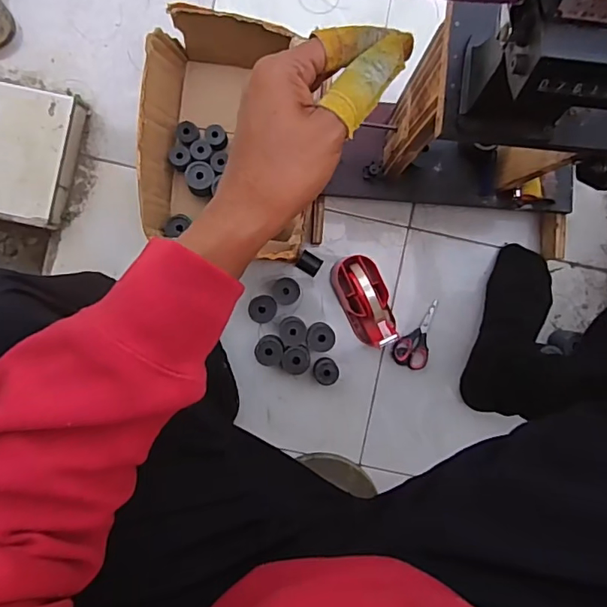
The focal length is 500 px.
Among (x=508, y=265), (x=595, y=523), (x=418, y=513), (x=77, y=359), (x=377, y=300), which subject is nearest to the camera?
(x=77, y=359)

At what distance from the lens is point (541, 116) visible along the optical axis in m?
0.43

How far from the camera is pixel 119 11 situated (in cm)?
80.3

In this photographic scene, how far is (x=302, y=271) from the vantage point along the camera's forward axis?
83.1 cm

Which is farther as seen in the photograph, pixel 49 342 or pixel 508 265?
pixel 508 265

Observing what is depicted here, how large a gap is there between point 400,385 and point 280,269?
0.28 m

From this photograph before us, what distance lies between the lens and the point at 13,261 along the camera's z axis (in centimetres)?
98.2

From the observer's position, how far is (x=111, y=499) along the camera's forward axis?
1.044 feet

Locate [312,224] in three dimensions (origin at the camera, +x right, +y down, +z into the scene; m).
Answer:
(0.014, -0.128, 0.786)

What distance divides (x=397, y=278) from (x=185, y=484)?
0.50 metres

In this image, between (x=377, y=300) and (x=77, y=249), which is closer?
(x=377, y=300)

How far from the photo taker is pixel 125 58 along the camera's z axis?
806 millimetres

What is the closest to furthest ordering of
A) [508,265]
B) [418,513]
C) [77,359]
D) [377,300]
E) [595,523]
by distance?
[77,359], [595,523], [418,513], [377,300], [508,265]

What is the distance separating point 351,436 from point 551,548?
0.43m

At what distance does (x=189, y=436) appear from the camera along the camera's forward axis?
0.48m

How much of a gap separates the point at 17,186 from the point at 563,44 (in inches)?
30.15

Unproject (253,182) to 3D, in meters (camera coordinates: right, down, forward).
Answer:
(-0.030, -0.075, 0.301)

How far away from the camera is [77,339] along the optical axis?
0.958 ft

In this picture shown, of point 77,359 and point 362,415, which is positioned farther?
point 362,415

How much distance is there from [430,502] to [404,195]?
0.43 metres

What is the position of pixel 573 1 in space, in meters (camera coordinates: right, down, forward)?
(0.162, -0.181, 0.285)

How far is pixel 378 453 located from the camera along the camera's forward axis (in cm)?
84.9

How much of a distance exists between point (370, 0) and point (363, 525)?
760 millimetres
